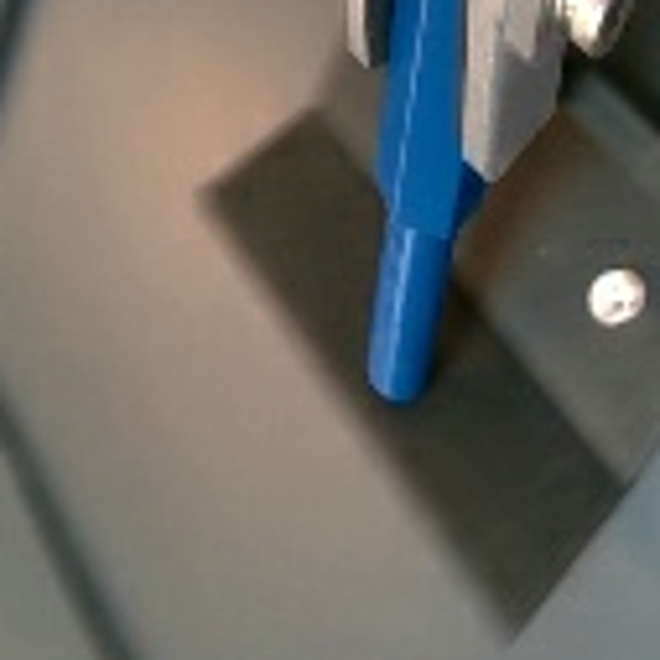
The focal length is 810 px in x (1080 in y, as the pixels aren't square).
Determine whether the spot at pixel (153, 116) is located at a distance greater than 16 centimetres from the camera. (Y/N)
Y
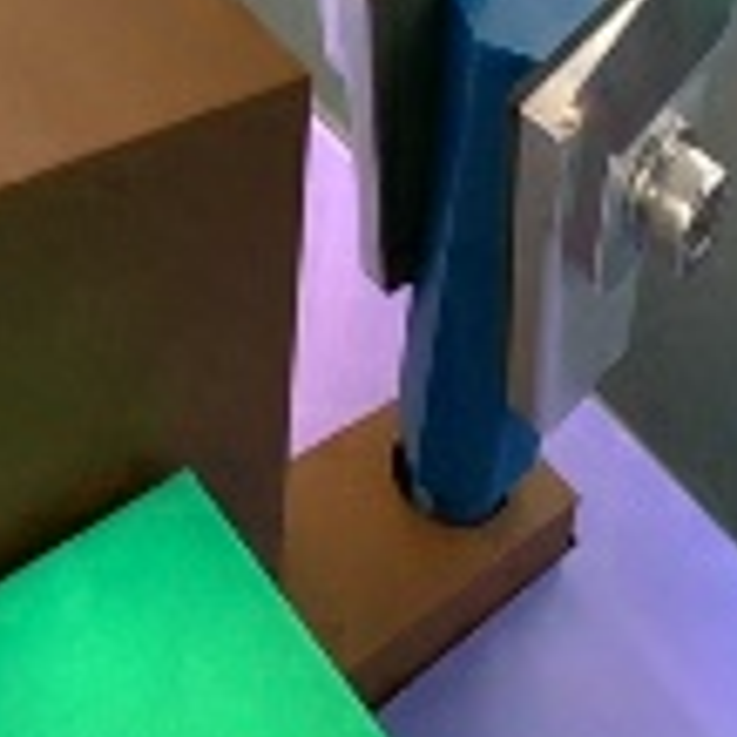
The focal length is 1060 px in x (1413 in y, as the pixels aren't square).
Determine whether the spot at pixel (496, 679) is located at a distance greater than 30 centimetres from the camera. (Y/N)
N
